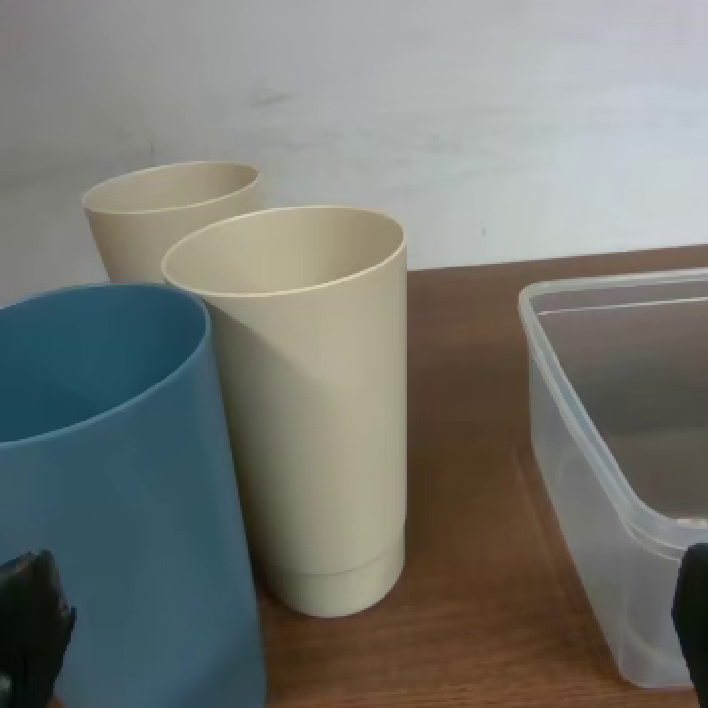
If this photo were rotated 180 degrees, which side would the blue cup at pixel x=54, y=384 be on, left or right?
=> right
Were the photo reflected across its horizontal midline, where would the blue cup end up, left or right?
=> left
